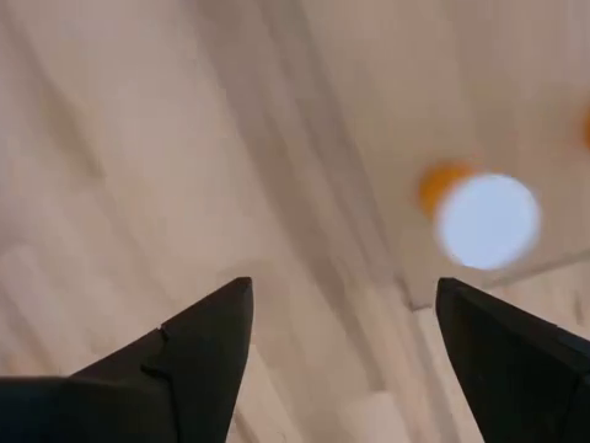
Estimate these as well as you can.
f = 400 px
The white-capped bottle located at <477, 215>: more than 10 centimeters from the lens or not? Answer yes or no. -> Yes
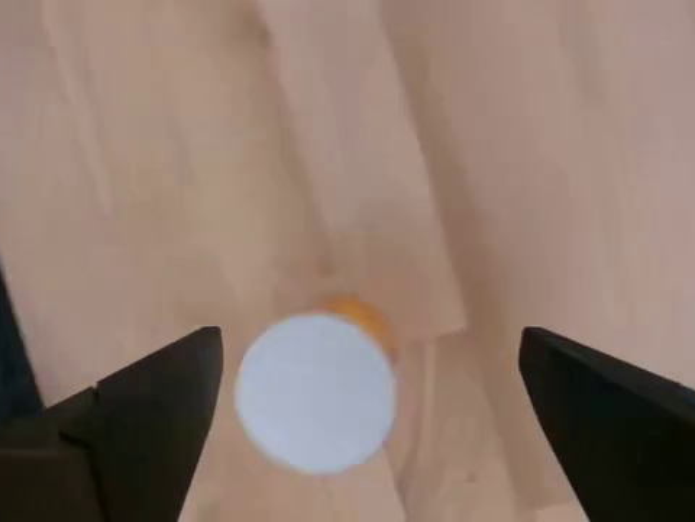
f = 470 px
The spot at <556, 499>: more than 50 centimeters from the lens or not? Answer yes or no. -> No
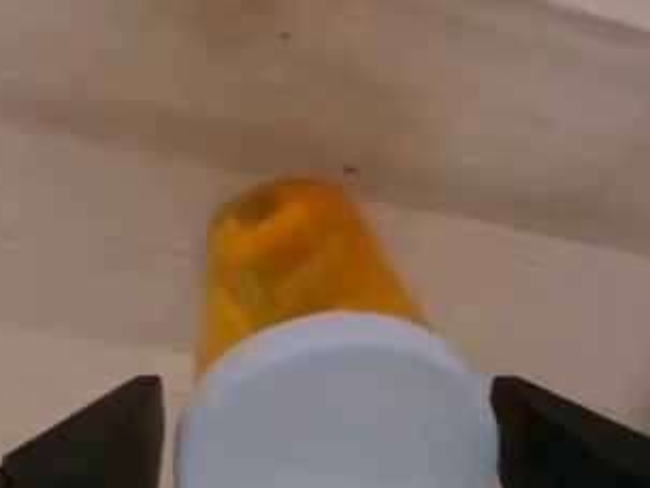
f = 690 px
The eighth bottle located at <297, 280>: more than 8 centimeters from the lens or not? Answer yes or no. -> Yes
